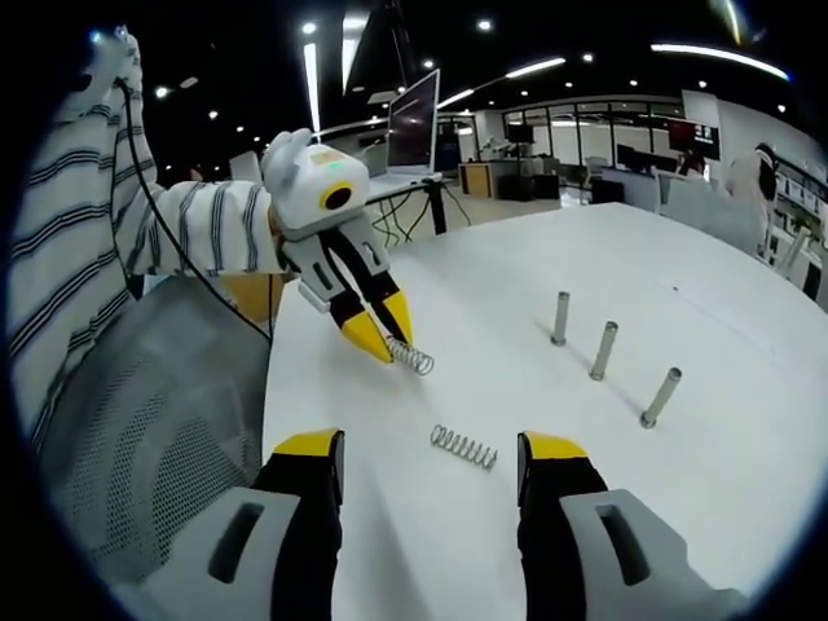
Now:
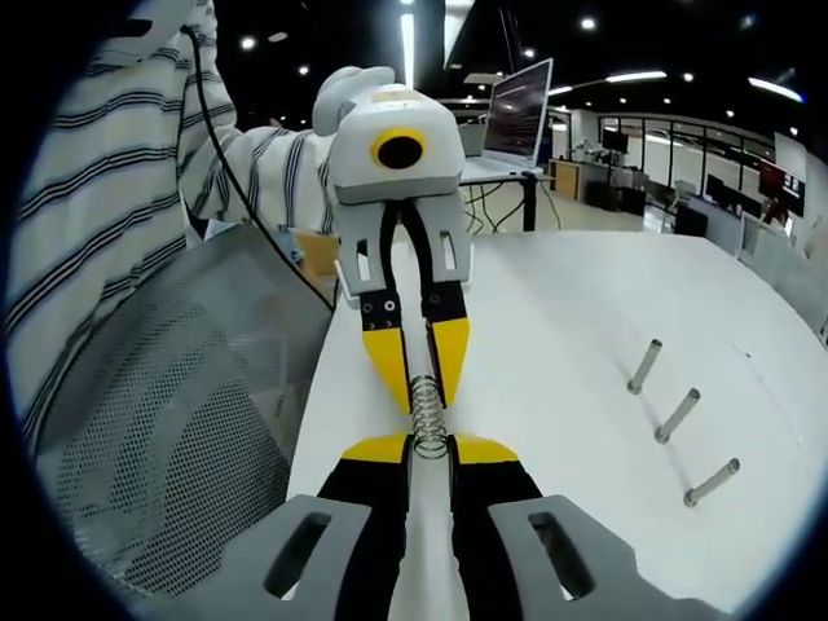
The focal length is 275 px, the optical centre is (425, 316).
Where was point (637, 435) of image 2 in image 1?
[570, 379]
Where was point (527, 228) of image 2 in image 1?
[439, 231]
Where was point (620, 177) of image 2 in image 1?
[530, 167]
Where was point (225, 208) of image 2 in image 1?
[156, 263]
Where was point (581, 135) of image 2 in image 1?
[487, 134]
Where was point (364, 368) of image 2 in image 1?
[308, 383]
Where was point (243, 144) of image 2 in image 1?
[170, 199]
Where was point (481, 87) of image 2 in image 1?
[385, 105]
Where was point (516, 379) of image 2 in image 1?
[445, 360]
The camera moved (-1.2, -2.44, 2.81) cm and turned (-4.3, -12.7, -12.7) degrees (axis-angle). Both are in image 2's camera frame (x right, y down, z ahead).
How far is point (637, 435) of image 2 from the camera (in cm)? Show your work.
In image 1: (570, 379)
Lens distortion: too large to triangulate
Depth by eye ≈ 16.5 cm
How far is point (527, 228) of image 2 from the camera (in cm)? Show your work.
In image 1: (439, 231)
Lens distortion: too large to triangulate
Depth by eye ≈ 69.8 cm
